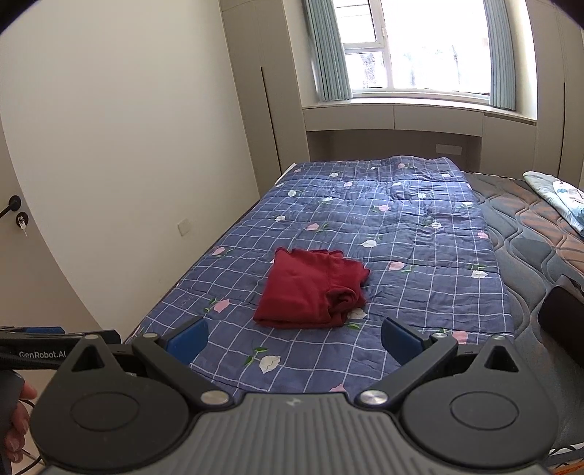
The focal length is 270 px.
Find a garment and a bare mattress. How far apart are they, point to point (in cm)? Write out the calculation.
Garment: pixel (310, 291), depth ≈ 64.4 cm
Bare mattress: pixel (525, 255), depth ≈ 68.0 cm
Difference in the image plane ≈ 75.4 cm
Depth difference = 68.0 - 64.4 = 3.6 cm
Straight-line distance = sqrt(difference in the image plane^2 + depth difference^2) = sqrt(75.4^2 + 3.6^2) = 75.5 cm
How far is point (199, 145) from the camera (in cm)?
173.4
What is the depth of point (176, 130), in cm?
151.5
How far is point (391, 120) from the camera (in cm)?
170.6
